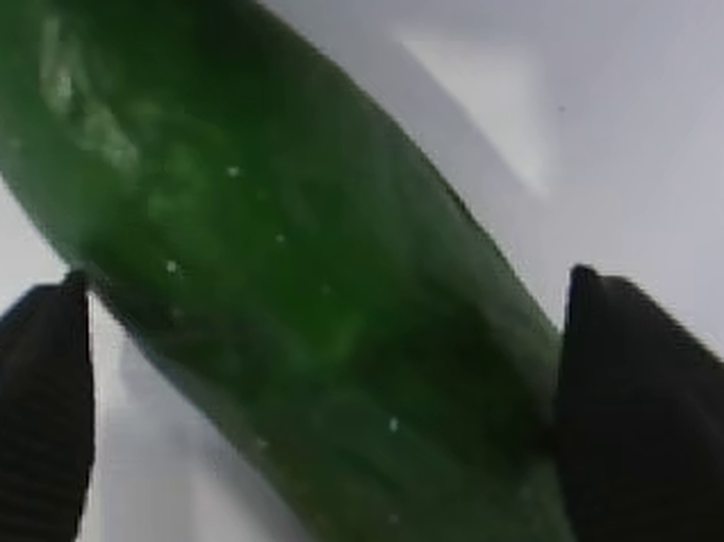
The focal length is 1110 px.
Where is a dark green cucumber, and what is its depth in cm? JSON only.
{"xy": [267, 231], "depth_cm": 11.2}
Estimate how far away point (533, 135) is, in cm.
17.1
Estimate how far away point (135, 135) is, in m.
0.111
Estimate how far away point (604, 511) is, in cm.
10.5
